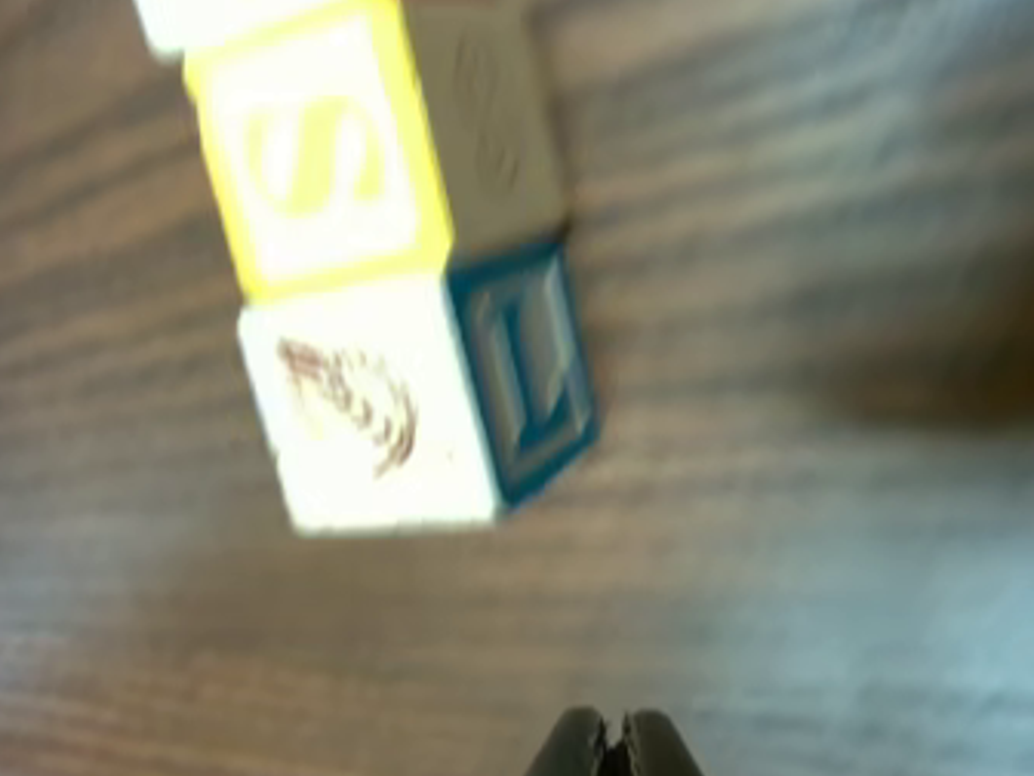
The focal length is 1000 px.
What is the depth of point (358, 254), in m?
0.112
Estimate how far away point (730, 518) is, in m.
0.137
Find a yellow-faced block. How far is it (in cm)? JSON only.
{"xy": [376, 121], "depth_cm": 10.6}
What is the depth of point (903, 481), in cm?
12.6
